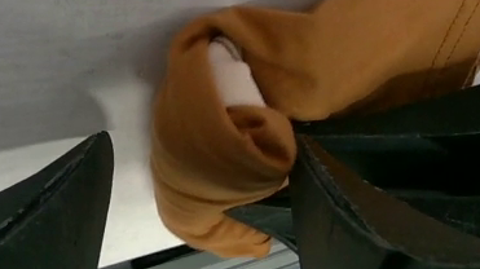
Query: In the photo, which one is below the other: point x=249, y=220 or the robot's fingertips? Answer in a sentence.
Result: Point x=249, y=220 appears below the robot's fingertips in the photo.
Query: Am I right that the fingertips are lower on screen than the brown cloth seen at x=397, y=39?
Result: Yes.
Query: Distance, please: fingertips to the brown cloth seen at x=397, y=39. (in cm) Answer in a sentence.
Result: The Euclidean distance from the gripper fingertips to the brown cloth seen at x=397, y=39 is 7.1cm.
